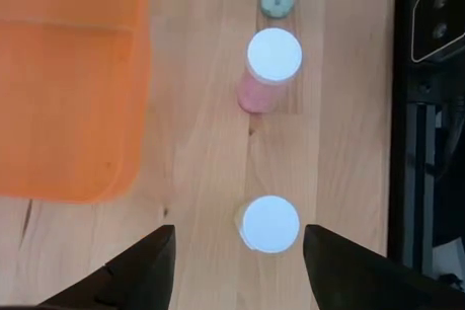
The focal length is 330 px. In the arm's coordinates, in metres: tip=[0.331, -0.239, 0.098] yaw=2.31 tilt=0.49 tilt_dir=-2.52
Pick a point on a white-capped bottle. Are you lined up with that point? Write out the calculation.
White-capped bottle: at (270, 223)
Going straight down, the gripper lands at: (214, 238)
Gap right in the picture ≈ 0.022 m
Gap up in the picture ≈ 0.007 m
Picture right, in the arm's axes = (cos(yaw), sin(yaw)) = (cos(2.31), sin(2.31)) = (-0.674, 0.739)
Picture up, in the arm's axes = (-sin(yaw), cos(yaw)) = (-0.739, -0.674)
Move = gap right × picture right + gap up × picture up = 0.022 × (-0.674, 0.739) + 0.007 × (-0.739, -0.674) = (-0.020, 0.012) m
Target = tip + move = (0.331, -0.239) + (-0.020, 0.012) = (0.311, -0.227) m
Distance to move = √((-0.020)² + 0.012²) = 0.023 m
Lined up (within 0.02 m)? 0.023 ≥ 0.02, so no
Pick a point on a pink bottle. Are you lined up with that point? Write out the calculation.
Pink bottle: at (270, 62)
Going straight down, the gripper lands at: (214, 238)
Gap right in the picture ≈ 0.022 m
Gap up in the picture ≈ 0.084 m
Picture right, in the arm's axes = (cos(yaw), sin(yaw)) = (cos(2.31), sin(2.31)) = (-0.674, 0.739)
Picture up, in the arm's axes = (-sin(yaw), cos(yaw)) = (-0.739, -0.674)
Move = gap right × picture right + gap up × picture up = 0.022 × (-0.674, 0.739) + 0.084 × (-0.739, -0.674) = (-0.077, -0.040) m
Target = tip + move = (0.331, -0.239) + (-0.077, -0.040) = (0.254, -0.279) m
Distance to move = √((-0.077)² + (-0.040)²) = 0.087 m
Lined up (within 0.02 m)? 0.087 ≥ 0.02, so no
